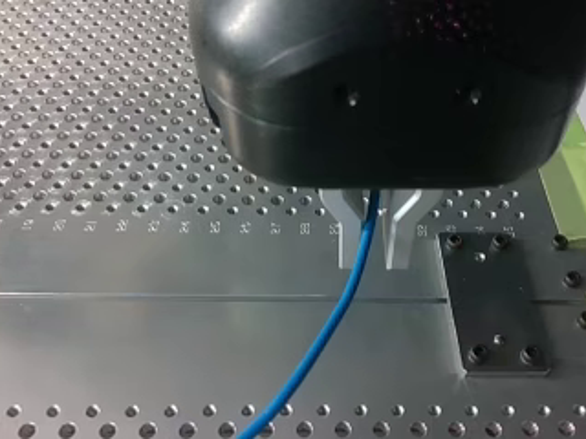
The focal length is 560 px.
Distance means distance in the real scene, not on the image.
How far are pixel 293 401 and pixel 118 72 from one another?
321 mm

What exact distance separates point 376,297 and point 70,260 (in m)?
0.191

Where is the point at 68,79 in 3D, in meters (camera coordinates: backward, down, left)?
(-0.473, -0.114, 0.182)

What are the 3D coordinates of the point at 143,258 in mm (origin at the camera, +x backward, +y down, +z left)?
(-358, 25, 94)

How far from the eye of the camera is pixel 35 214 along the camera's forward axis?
1.248 ft

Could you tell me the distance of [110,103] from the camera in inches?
17.87

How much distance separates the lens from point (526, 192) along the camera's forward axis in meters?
0.394

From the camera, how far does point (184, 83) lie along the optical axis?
47.2cm

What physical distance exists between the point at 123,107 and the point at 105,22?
4.90 inches

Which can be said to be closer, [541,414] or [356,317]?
[541,414]

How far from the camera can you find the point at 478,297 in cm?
33.3

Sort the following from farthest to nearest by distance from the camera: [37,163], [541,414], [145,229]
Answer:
1. [37,163]
2. [145,229]
3. [541,414]

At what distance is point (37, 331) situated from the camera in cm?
32.5

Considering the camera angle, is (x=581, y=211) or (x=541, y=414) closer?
(x=541, y=414)

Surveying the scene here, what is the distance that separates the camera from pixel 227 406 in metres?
0.295

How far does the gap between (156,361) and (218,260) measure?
7.4 centimetres

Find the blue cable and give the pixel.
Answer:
(325, 337)

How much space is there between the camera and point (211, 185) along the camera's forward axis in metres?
0.398
